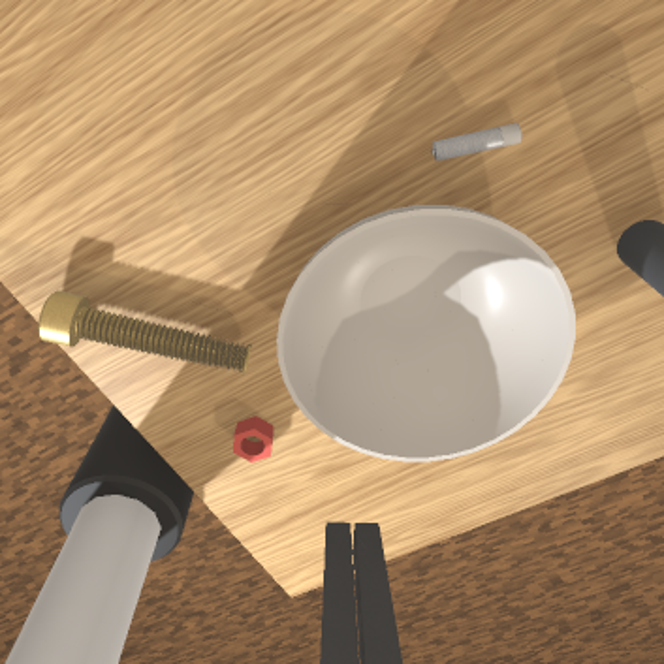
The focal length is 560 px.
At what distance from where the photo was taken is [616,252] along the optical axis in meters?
0.327

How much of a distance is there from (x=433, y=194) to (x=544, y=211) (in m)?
0.064

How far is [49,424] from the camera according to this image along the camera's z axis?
4.500 ft

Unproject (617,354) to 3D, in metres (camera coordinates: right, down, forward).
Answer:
(0.180, 0.013, 0.363)

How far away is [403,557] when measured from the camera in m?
1.609

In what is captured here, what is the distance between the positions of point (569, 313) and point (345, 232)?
119mm

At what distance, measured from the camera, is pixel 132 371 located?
0.369m

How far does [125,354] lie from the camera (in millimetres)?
362

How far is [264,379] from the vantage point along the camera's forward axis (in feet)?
1.222

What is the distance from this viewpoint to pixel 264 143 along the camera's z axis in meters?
0.293

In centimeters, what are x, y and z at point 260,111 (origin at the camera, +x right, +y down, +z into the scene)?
(-3.8, -11.7, 28.4)

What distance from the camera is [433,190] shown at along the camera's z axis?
30.7 centimetres
